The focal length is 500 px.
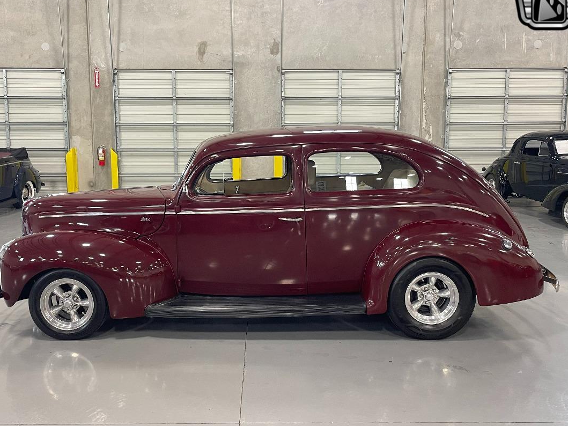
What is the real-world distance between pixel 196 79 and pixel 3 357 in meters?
9.21

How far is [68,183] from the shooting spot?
11.5m

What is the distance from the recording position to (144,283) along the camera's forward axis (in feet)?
12.6

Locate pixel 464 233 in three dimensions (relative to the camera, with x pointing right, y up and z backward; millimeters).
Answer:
(1350, -153, -3837)

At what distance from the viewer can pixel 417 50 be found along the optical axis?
1188 cm

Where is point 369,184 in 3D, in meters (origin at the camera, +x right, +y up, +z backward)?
(0.70, 0.24, -4.17)

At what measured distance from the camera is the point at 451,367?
11.6 feet

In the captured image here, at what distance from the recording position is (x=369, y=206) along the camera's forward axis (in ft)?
13.0

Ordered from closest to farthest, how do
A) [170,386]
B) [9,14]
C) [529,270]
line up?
1. [170,386]
2. [529,270]
3. [9,14]

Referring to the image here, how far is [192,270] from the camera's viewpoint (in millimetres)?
4037

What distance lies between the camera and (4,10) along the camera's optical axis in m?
11.5

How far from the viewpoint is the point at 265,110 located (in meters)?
12.0

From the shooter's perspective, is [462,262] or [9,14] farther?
[9,14]

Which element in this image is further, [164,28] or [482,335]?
[164,28]

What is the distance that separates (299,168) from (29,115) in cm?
1022

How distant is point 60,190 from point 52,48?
11.2ft

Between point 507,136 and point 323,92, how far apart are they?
4.56m

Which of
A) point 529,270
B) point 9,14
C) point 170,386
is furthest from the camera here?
point 9,14

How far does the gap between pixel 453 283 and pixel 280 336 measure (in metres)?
1.39

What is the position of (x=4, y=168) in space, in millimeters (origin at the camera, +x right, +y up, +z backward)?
(-5297, 847, -9325)

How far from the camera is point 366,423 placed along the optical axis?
288 centimetres

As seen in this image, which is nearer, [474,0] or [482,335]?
[482,335]

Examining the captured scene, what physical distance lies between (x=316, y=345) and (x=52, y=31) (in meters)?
11.0
